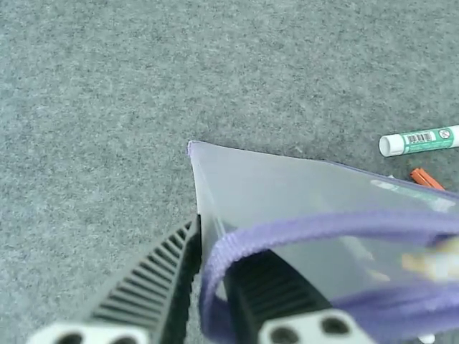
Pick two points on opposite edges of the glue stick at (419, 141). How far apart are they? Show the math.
True size ≈ 1.8 cm
Edge pixels: (418, 131), (421, 151)
Apparent size = √((421 − 418)² + (151 − 131)²) = 20 px
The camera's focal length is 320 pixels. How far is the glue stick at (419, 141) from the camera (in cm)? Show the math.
Depth = focal length × true size / apparent size = 320 × 1.8 / 20 = 28.8 cm
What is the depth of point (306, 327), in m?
0.07
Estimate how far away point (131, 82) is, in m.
0.33
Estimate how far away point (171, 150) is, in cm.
30.8
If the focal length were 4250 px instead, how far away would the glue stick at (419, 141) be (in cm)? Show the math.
Depth = focal length × true size / apparent size = 4250 × 1.8 / 20 = 382.5 cm
